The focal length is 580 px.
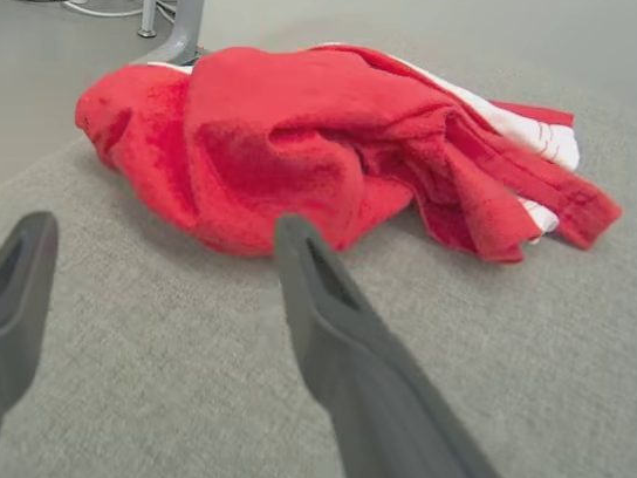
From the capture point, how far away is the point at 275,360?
0.189 m

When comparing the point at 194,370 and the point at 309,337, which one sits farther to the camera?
the point at 194,370

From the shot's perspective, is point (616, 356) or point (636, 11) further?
point (636, 11)

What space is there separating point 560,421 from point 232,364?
0.102 meters

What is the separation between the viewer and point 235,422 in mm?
173

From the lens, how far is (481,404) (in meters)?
0.197

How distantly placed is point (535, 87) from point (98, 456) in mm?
334

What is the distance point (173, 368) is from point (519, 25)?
714 mm

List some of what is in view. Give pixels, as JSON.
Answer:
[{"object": "garment", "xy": [326, 137]}]

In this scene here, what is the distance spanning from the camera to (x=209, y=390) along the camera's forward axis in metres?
0.177

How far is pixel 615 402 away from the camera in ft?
0.694

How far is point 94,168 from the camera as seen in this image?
0.228 m

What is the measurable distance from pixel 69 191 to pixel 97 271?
0.043 meters

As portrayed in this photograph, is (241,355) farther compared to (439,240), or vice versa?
(439,240)

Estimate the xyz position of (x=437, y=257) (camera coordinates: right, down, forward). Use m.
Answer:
(0.044, 0.007, 0.238)

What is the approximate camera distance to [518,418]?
0.197 m

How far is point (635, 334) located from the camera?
23.6cm

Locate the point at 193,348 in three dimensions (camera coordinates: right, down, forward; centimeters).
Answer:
(-4.0, 3.5, 18.5)
